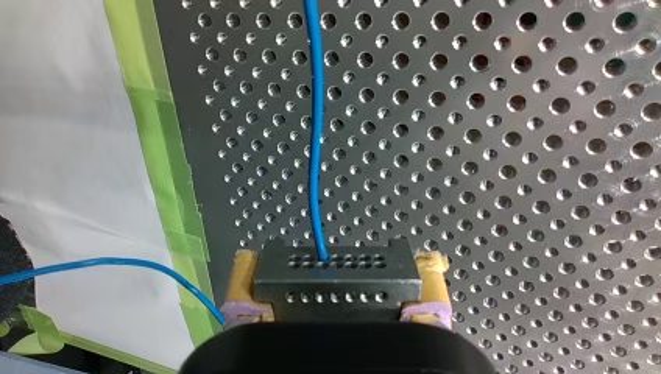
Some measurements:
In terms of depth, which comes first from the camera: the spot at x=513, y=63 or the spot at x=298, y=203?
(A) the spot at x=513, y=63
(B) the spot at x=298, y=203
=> A
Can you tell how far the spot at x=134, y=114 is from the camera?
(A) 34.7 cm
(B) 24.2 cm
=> A
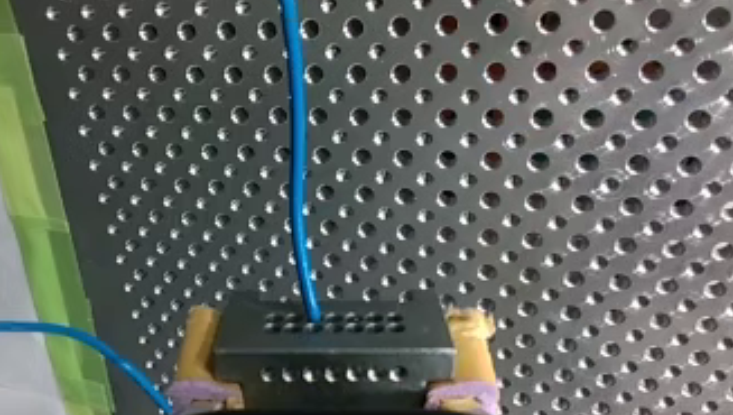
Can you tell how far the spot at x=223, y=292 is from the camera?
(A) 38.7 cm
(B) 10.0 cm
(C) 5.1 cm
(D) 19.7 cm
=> A
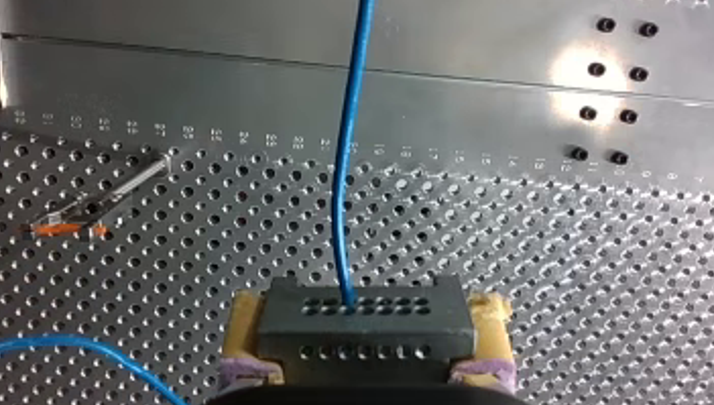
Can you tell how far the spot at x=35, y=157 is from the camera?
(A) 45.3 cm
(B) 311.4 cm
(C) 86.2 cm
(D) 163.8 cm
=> A
